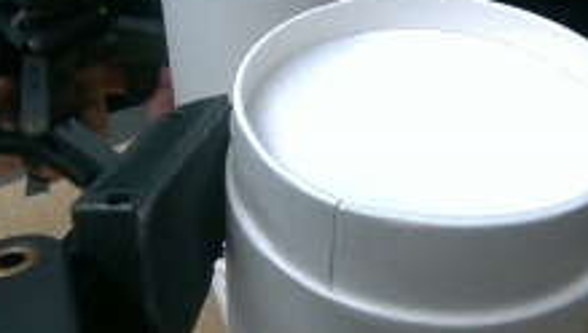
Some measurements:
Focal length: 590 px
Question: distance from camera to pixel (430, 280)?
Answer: 2.6 in.

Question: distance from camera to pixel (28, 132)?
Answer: 9.5 in.

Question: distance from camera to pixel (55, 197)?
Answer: 23.9 in.

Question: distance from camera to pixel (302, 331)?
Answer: 3.0 in.

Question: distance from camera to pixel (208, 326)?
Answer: 18.4 in.

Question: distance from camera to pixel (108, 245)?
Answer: 2.7 in.

